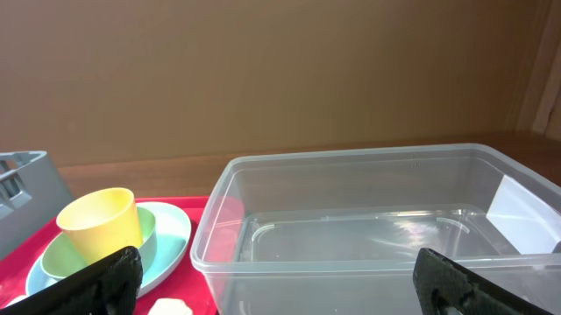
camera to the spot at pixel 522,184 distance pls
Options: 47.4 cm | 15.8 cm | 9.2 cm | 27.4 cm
27.4 cm
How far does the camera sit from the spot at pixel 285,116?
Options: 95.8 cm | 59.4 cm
59.4 cm
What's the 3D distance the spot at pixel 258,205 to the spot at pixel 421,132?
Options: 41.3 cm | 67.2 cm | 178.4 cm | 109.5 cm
41.3 cm
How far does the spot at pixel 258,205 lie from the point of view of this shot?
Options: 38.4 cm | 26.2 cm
38.4 cm
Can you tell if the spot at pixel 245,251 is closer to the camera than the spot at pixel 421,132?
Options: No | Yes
Yes
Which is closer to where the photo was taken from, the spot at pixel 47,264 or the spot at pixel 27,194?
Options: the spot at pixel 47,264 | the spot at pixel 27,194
the spot at pixel 47,264
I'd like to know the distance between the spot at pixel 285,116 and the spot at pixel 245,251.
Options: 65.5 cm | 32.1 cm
32.1 cm
